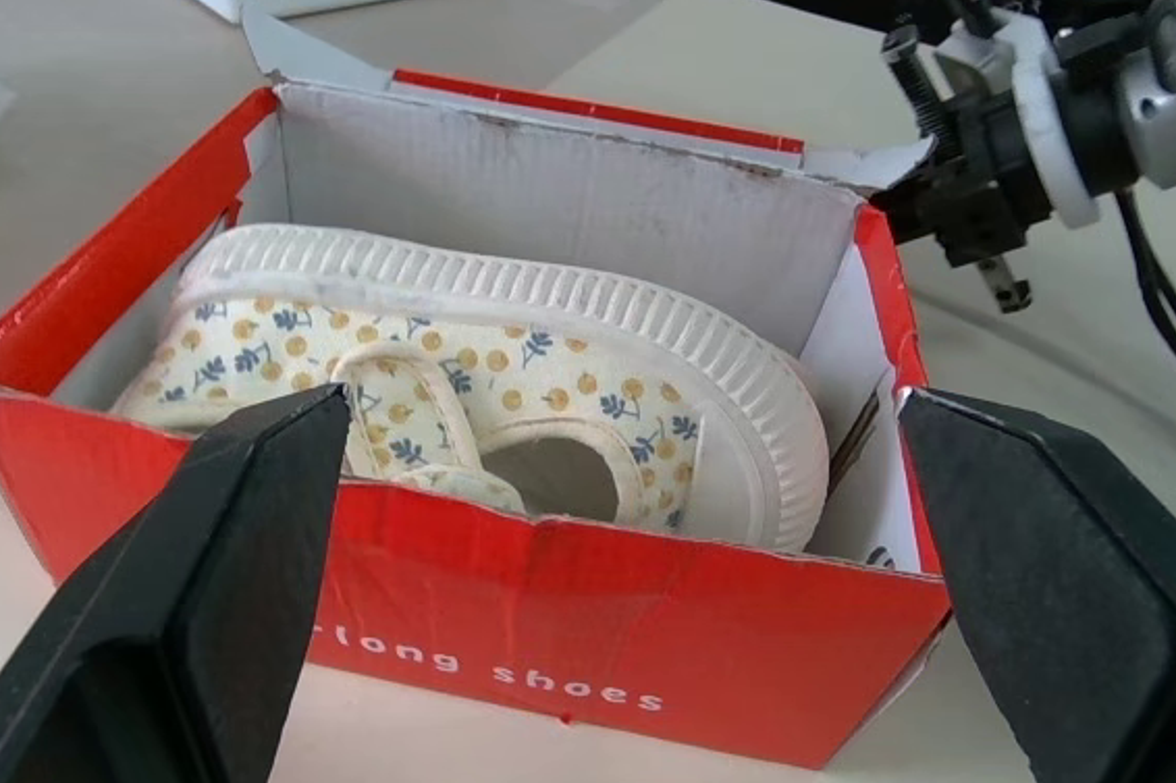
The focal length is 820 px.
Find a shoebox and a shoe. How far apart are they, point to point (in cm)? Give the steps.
Shoebox: pixel (759, 653), depth: about 16.2 cm
Shoe: pixel (611, 397), depth: about 18.9 cm
Gap in the image plane: about 5.7 cm
Depth gap = 18.9 - 16.2 = 2.7 cm
Straight-line distance = sqrt(gap in the image plane^2 + depth gap^2) = sqrt(5.7^2 + 2.7^2) = 6.3 cm
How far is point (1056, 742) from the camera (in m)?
0.070
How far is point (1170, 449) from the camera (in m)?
0.296
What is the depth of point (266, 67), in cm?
25.9
